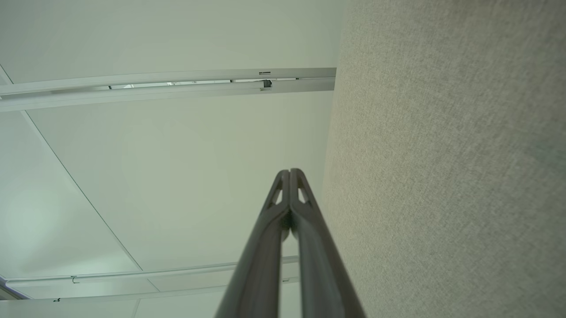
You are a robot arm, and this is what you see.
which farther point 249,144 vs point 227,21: point 249,144
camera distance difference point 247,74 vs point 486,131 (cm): 56.1
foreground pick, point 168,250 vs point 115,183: point 115,183
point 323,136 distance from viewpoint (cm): 81.1
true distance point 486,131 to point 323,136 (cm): 69.3
